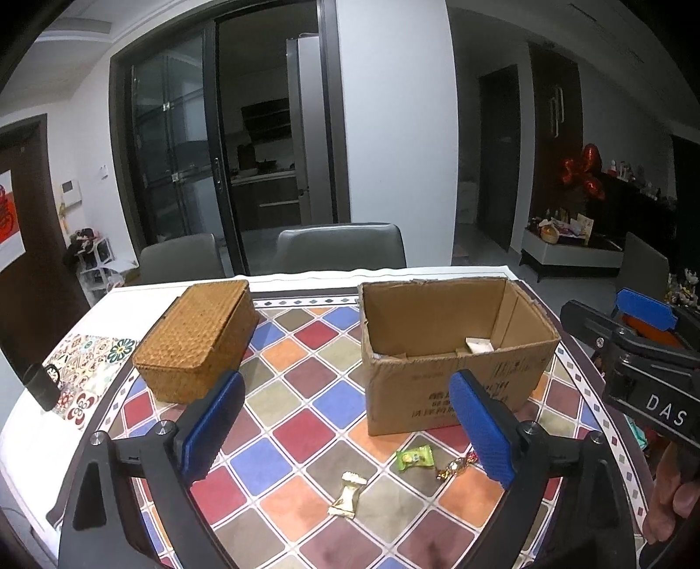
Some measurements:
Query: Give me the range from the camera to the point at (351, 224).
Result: 76.0 cm
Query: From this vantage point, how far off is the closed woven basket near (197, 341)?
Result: 36.6 cm
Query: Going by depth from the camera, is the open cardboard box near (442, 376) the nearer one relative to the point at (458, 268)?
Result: Yes
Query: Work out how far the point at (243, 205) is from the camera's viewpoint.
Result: 321.4 cm
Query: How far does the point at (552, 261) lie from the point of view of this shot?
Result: 183.1 cm
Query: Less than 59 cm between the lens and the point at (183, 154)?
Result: No
